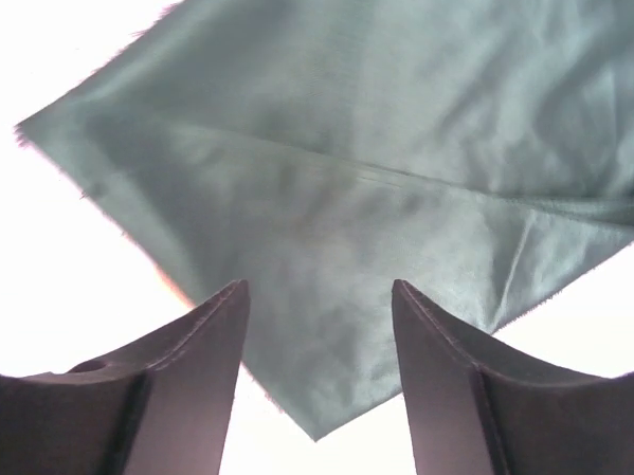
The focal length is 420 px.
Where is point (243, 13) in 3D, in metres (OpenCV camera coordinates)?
(-0.034, -0.106, 0.194)

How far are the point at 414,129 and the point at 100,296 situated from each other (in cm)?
18.9

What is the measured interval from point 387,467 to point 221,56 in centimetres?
26.4

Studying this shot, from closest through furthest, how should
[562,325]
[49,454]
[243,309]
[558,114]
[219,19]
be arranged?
[49,454] < [243,309] < [219,19] < [558,114] < [562,325]

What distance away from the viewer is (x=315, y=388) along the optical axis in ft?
0.820

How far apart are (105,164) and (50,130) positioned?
0.029 meters

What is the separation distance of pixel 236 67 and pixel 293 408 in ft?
0.640

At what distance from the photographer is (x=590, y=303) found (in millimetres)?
250

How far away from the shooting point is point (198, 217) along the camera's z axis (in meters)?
0.218

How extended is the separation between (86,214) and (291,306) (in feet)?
0.385

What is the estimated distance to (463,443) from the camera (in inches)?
2.89

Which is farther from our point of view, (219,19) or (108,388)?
(219,19)

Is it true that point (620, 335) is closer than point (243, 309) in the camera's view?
No

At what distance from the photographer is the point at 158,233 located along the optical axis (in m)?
0.218

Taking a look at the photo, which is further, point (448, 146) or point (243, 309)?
point (448, 146)

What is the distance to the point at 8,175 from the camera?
0.672 feet

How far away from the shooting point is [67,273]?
220mm

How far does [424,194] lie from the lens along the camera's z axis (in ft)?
0.732

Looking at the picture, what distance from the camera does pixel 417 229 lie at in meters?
0.228

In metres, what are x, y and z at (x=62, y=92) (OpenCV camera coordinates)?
(-0.121, -0.069, 0.197)

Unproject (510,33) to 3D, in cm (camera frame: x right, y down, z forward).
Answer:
(9.7, -10.2, 20.3)

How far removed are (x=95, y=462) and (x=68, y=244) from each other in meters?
0.189

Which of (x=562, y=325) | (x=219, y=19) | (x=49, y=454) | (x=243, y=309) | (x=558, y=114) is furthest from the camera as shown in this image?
(x=562, y=325)
